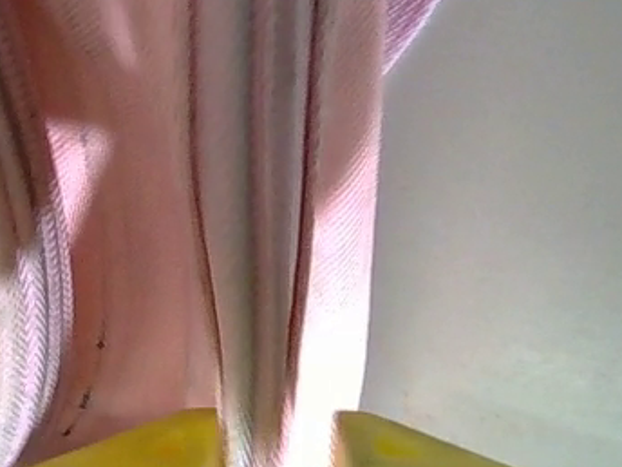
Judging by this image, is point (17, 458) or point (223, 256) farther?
point (17, 458)

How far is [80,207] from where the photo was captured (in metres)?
0.106

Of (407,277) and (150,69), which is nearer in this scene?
(150,69)

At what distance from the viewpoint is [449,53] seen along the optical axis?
11.4 centimetres

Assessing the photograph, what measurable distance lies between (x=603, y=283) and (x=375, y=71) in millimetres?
47

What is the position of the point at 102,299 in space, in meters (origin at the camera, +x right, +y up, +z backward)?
(-0.033, -0.010, -0.112)

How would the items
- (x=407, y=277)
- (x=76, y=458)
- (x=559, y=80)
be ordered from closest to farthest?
(x=76, y=458) < (x=559, y=80) < (x=407, y=277)

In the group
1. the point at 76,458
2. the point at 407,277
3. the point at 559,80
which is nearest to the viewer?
the point at 76,458

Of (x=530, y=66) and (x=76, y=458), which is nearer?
(x=76, y=458)

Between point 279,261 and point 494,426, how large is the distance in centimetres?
6.2

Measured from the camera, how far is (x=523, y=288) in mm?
118

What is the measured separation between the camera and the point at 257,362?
96 millimetres

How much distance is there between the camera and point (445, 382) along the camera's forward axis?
0.136 meters

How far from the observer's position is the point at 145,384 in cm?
11.4

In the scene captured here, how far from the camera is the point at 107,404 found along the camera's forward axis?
4.63 inches

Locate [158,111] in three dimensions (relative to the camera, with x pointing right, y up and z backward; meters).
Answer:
(-0.021, 0.016, -0.094)

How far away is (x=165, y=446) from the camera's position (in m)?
0.080

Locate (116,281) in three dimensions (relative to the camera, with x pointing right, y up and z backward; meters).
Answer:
(-0.030, -0.007, -0.110)

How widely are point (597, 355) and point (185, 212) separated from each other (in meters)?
0.067

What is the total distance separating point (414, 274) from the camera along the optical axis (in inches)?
5.22

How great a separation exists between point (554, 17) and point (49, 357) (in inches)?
3.60

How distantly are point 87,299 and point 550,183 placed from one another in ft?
0.243
